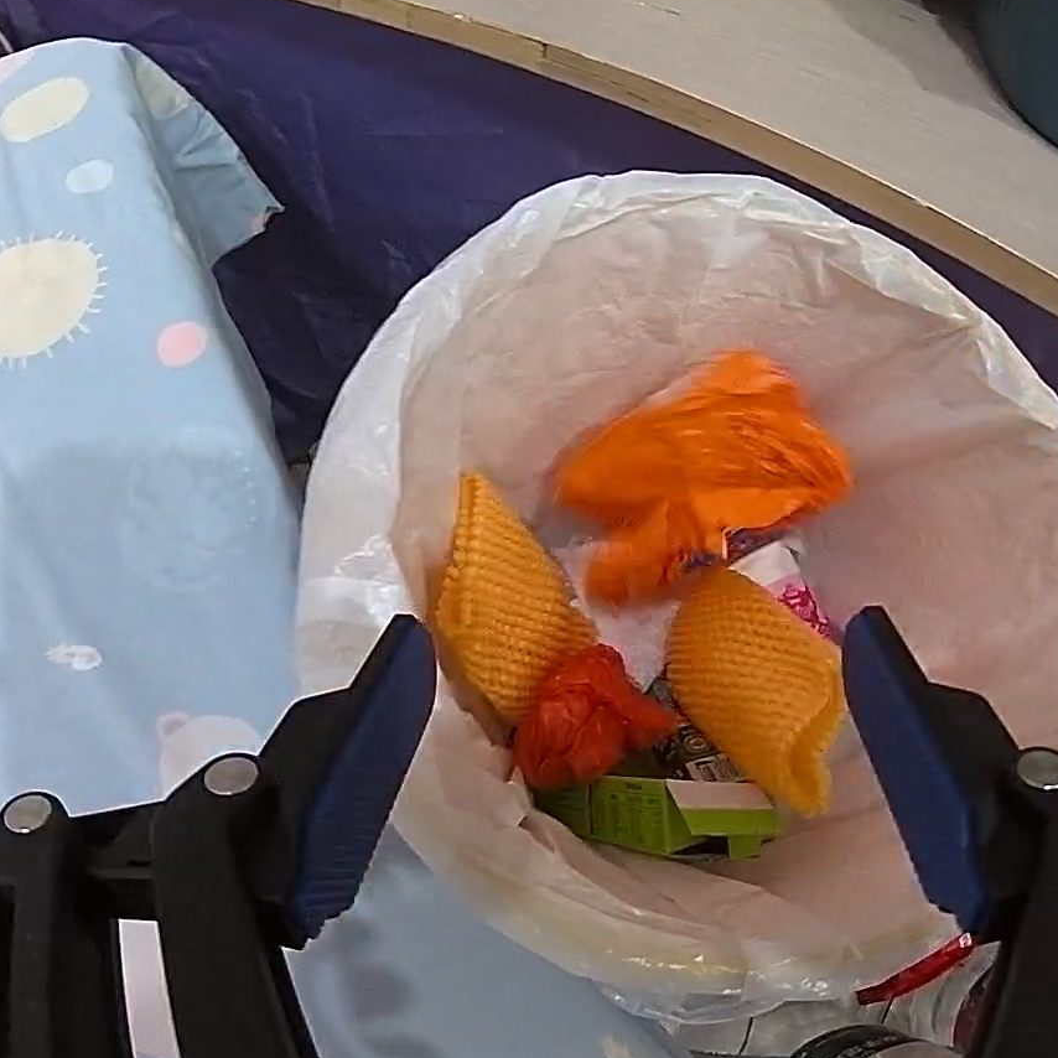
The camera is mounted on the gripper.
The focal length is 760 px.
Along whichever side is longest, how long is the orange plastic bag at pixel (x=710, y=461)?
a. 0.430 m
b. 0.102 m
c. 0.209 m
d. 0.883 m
b. 0.102 m
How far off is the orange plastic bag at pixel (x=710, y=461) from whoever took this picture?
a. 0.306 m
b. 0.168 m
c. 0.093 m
a. 0.306 m
